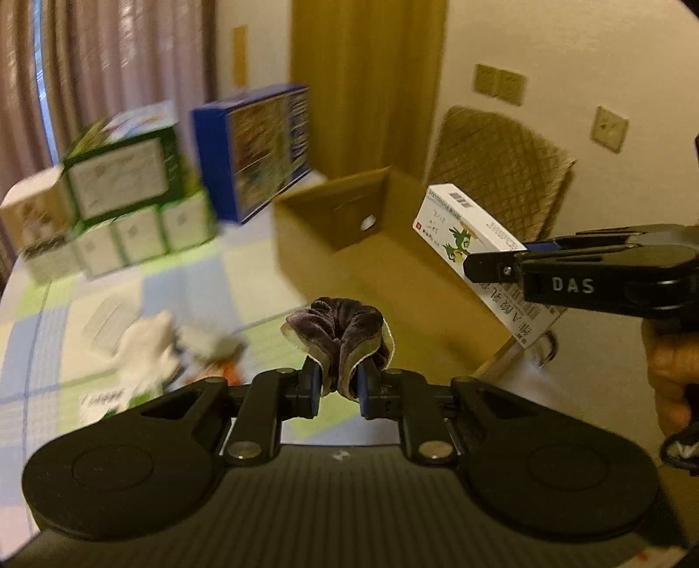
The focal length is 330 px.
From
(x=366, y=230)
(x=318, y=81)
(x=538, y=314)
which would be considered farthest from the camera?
(x=318, y=81)

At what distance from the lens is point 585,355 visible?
0.736 meters

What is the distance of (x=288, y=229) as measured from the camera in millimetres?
405

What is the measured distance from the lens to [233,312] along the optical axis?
440 mm

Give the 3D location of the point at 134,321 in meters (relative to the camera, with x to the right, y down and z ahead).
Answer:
(-0.301, 0.064, 0.406)

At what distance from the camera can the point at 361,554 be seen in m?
0.035

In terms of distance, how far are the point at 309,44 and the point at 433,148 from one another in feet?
1.789

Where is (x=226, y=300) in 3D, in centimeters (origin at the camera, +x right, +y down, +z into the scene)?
(-16.6, 3.3, 45.6)

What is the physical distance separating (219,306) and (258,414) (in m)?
0.399

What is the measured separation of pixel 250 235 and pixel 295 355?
0.275m

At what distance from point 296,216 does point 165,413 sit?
402 mm

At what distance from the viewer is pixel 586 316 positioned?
71.6 cm

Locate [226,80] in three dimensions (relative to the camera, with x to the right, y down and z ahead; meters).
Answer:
(-0.454, -0.781, 1.068)

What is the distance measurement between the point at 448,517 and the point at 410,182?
0.495 meters

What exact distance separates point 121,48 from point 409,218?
135.6 centimetres

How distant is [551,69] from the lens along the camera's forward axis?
1.837 feet

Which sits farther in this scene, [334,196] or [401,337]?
[334,196]

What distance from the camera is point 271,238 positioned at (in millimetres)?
575

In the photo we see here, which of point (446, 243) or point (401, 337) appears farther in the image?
point (401, 337)

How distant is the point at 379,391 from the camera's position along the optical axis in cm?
10.1

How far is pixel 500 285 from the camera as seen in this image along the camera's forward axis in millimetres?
196

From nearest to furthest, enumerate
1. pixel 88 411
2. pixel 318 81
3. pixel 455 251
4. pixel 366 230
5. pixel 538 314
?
pixel 538 314 → pixel 455 251 → pixel 88 411 → pixel 366 230 → pixel 318 81

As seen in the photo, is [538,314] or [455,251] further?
[455,251]
